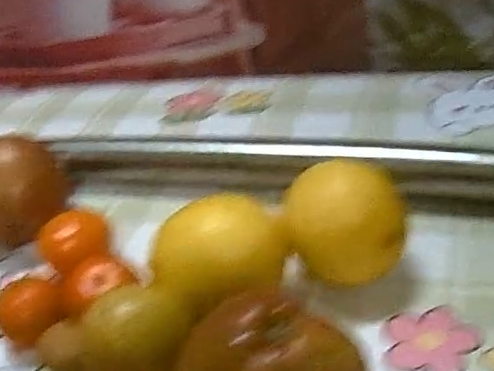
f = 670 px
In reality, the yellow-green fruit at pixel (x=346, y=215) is 5.1 centimeters wide.
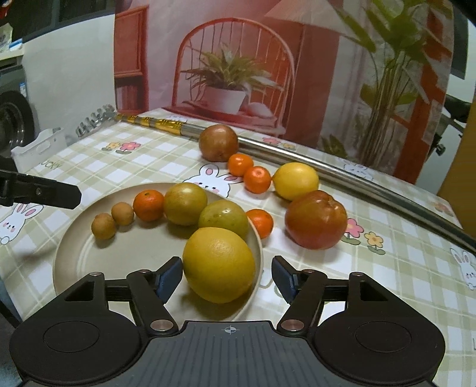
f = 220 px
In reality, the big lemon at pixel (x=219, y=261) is 5.3 centimeters wide.
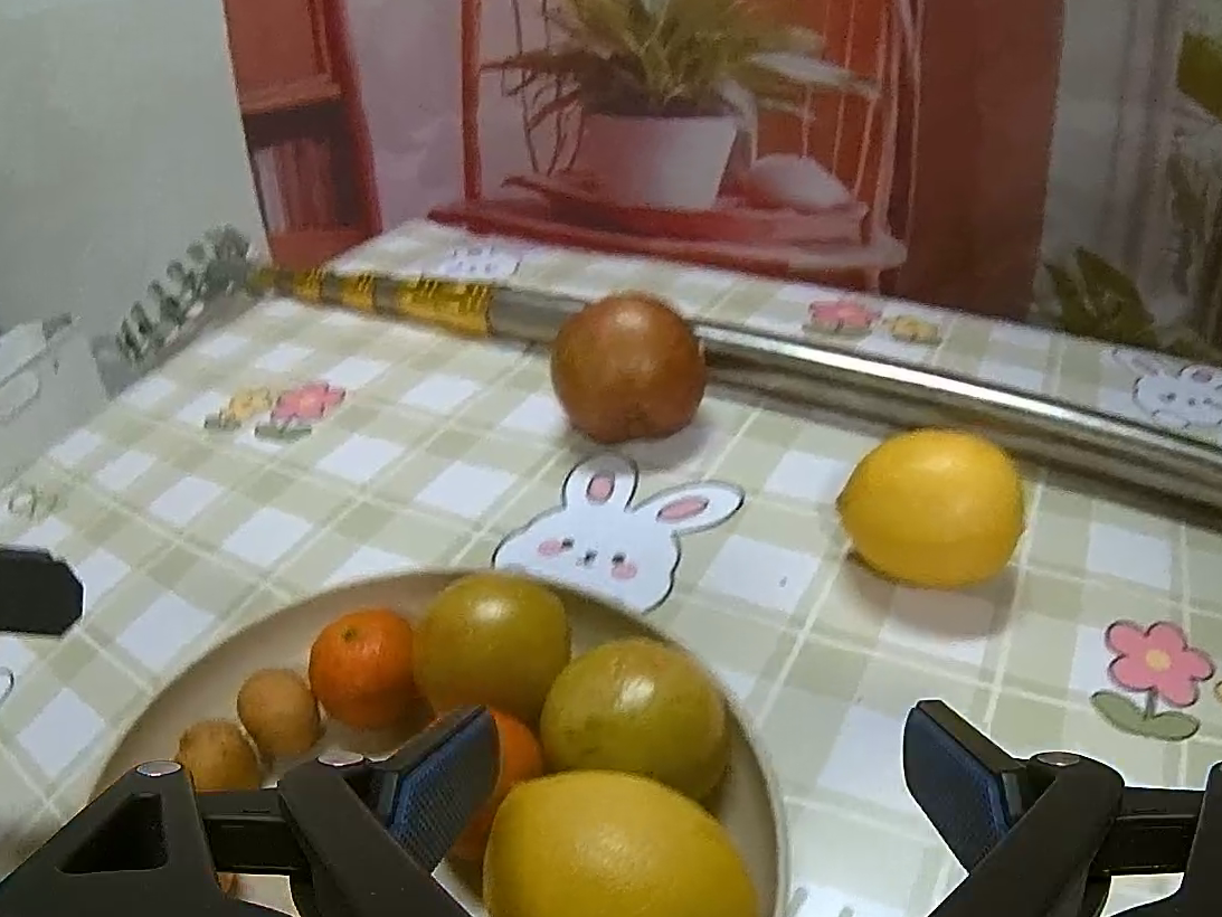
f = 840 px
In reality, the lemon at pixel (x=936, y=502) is 6.3 centimeters wide.
